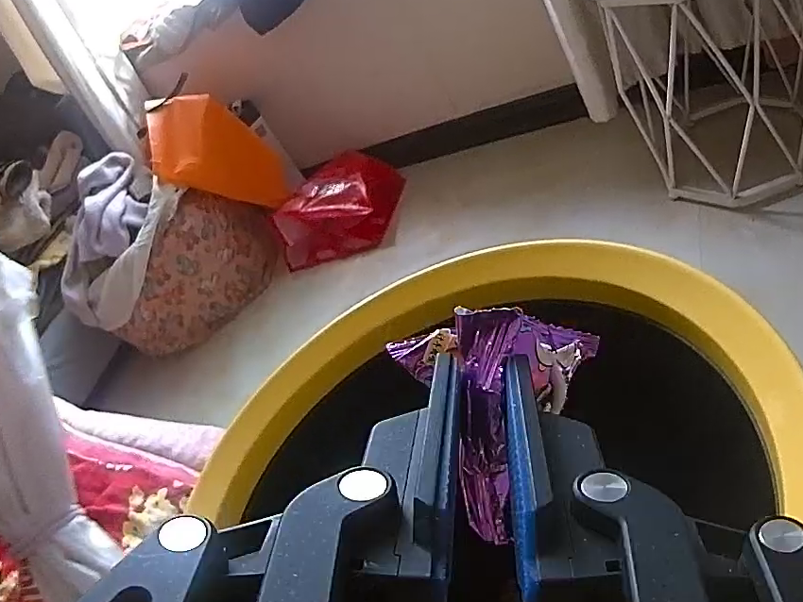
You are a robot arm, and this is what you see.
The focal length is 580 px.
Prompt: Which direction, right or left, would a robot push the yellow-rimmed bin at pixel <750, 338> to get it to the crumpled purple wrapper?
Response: Left.

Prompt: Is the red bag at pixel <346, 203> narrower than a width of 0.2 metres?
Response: No.

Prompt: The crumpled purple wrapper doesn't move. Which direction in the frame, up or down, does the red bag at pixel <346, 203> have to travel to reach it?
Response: Down.

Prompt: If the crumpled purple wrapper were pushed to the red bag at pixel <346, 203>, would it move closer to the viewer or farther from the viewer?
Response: Farther.

